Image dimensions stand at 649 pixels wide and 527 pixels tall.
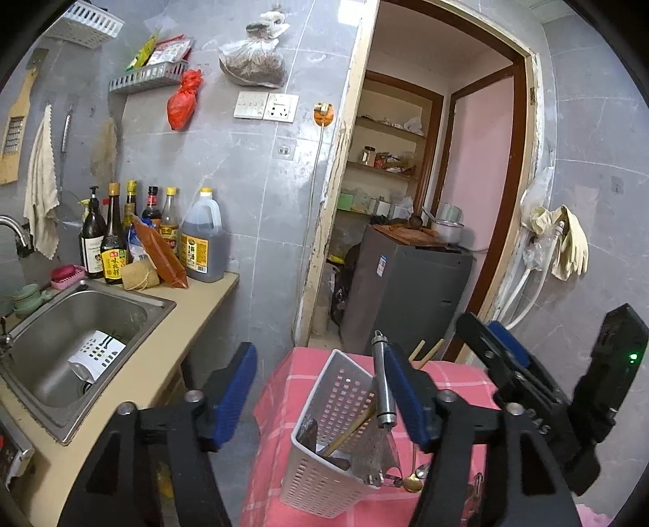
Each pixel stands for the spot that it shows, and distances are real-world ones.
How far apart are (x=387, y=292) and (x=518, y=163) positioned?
0.835 m

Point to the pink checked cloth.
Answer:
(458,377)

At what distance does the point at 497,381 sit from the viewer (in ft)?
0.357

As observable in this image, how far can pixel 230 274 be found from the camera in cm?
70.5

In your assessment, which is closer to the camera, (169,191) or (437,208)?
(169,191)

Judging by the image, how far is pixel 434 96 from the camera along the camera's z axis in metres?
1.431

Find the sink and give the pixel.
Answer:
(81, 336)

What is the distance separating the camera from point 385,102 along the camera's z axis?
5.274ft

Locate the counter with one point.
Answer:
(194, 308)

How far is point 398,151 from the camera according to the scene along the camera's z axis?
178.6 cm

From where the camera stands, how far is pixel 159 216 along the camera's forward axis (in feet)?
1.999

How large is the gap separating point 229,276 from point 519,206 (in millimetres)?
1017

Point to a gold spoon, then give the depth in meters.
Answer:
[413,482], 0.235 meters

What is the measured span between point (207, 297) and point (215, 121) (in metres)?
0.487

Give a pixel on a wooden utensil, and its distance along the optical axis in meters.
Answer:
(349, 429), 0.222 meters

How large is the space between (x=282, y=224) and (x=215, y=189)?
0.222 metres

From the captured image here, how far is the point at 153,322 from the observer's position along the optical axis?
41.8 centimetres

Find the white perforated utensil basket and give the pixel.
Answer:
(324, 442)

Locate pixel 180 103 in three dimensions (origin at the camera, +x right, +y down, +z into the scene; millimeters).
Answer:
(-370, -472, 457)

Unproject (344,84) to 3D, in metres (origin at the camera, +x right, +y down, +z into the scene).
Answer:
(0.065, -0.546, 0.529)

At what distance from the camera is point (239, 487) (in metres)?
0.678
